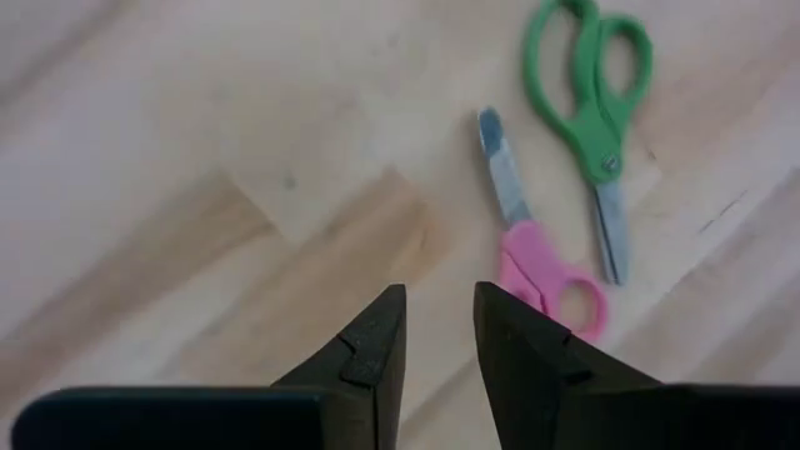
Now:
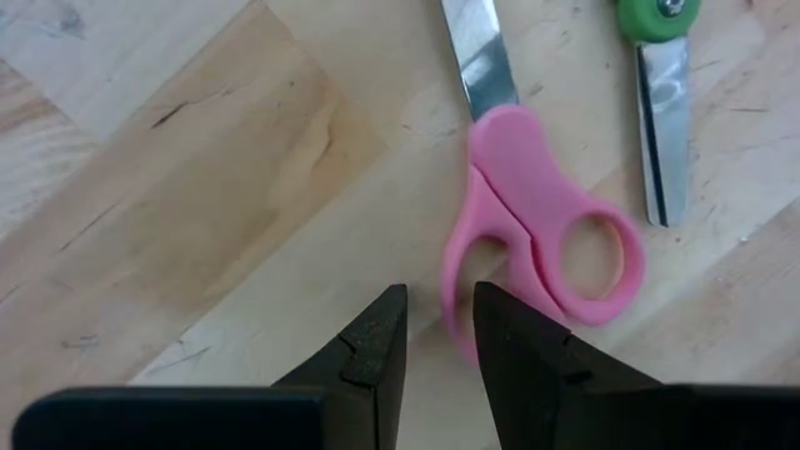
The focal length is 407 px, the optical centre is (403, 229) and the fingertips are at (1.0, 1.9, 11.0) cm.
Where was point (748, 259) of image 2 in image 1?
[671, 304]
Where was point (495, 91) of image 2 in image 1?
[518, 215]
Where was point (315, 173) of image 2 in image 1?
[414, 259]
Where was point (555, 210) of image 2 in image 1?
[553, 277]
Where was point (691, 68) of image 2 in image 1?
[623, 195]
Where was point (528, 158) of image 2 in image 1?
[537, 249]
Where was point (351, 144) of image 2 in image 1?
[436, 242]
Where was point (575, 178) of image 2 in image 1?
[564, 259]
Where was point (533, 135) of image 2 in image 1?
[540, 237]
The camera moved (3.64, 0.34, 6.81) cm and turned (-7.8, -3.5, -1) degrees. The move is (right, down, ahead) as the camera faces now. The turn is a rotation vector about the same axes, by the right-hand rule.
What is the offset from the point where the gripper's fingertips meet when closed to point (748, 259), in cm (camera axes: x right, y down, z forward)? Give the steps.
Match in image 1: (671, 304)
Lens distortion: small
Without the rotation = (671, 304) rotated by (7.8, 3.5, 1) degrees = (702, 255)
Disparity in x = 702 - 748 = -46 px
Pixels from centre = 702 - 403 = 299 px
Depth = (focal length * move right - pixels from centre * move ahead) / disparity = (407 * 3.64 - 299 * 6.81) / (-46) = (1481.48 - 2036.19) / (-46) = -554.71 / (-46) = 12.1 cm
Right of the camera ~ 10.4 cm
Down from the camera ~ 0.9 cm
Offset = (right, down, depth) - fingertips = (10.4, 0.9, 12.1) - (1.0, 1.9, 11.0) = (9.4, -1.0, 1.1) cm
Is that point where the fingertips would close? no
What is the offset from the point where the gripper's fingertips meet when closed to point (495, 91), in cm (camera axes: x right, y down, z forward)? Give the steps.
Match in image 1: (518, 215)
Lens distortion: small
Without the rotation = (518, 215) rotated by (7.8, 3.5, 1) degrees = (548, 160)
Disparity in y = 160 - 91 = 69 px
Pixels from centre = 160 - 229 = -69 px
Depth = (focal length * move down - pixels from centre * move ahead) / disparity = (407 * 0.34 - (-69) * 6.81) / 69 = (138.38 - (-469.89)) / 69 = 608.27 / 69 = 8.8 cm
Right of the camera = (x - centre x) * depth / focal length = (495 - 403) * 8.8 / 407 = 2.0 cm
Down from the camera = (y - centre y) * depth / focal length = (91 - 229) * 8.8 / 407 = -3.0 cm
Offset = (right, down, depth) - fingertips = (2.0, -3.0, 8.8) - (1.0, 1.9, 11.0) = (1.0, -4.9, -2.2) cm
Is that point where the fingertips would close? no
